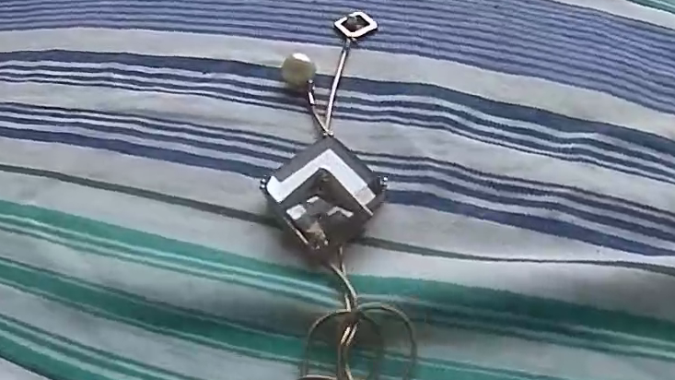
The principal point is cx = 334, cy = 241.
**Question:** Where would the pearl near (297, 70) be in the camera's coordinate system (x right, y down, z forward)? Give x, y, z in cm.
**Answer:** (-1.0, -6.3, 18.0)

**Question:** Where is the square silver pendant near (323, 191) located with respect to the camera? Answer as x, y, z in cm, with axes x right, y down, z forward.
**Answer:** (-0.1, -1.8, 15.1)

